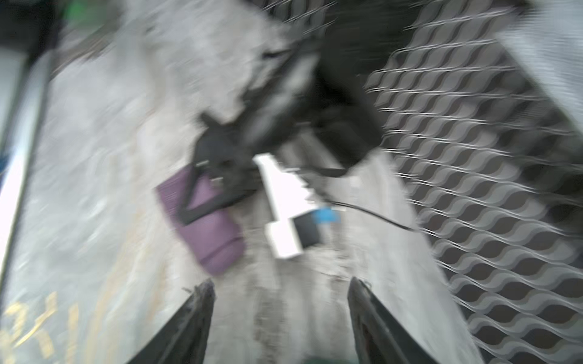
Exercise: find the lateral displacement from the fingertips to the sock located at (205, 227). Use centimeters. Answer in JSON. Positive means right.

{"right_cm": -7.1}

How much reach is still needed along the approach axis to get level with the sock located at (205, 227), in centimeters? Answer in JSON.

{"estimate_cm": 9.5}

